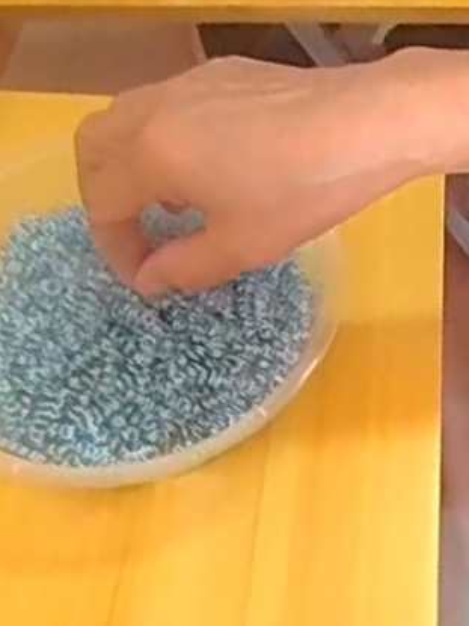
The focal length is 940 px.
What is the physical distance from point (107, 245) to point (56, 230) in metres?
0.058

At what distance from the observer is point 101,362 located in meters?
0.405

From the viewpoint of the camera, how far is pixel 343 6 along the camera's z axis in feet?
2.069

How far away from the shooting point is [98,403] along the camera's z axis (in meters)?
0.401

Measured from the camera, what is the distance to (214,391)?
1.299 ft

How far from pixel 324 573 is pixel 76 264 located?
6.51 inches

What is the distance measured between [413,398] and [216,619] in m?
0.124

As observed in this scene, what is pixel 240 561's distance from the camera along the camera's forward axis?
0.371 m

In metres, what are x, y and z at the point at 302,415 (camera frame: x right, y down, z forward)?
(0.029, 0.043, 0.397)

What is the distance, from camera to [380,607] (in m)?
0.359

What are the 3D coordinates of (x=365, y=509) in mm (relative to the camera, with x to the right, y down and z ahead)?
(53, 78, 376)

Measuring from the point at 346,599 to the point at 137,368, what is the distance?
0.126m

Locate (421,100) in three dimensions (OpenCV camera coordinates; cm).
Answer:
(6.4, -7.3, 31.7)

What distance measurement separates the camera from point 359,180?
328 mm

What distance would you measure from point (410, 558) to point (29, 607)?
0.145 metres

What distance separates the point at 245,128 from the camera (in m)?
0.329

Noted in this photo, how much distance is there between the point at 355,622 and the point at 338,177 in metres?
0.166

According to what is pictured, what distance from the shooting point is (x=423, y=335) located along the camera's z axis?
0.431 m
